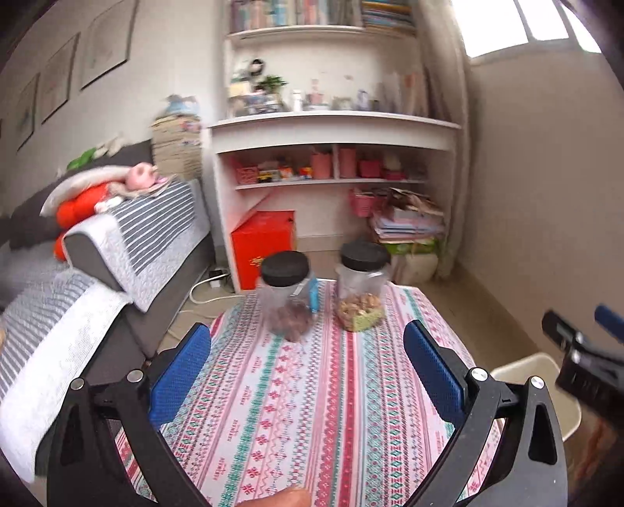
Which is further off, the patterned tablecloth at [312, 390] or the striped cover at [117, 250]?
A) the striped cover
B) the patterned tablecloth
A) the striped cover
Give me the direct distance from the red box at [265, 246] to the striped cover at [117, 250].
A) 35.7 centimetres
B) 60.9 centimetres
B) 60.9 centimetres
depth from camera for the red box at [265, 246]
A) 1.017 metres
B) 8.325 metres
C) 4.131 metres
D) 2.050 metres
A) 1.017 metres
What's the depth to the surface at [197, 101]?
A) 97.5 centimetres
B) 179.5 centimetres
A) 97.5 centimetres
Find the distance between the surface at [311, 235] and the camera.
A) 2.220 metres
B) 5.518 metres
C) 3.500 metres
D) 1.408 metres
D) 1.408 metres
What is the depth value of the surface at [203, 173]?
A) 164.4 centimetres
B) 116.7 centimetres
B) 116.7 centimetres
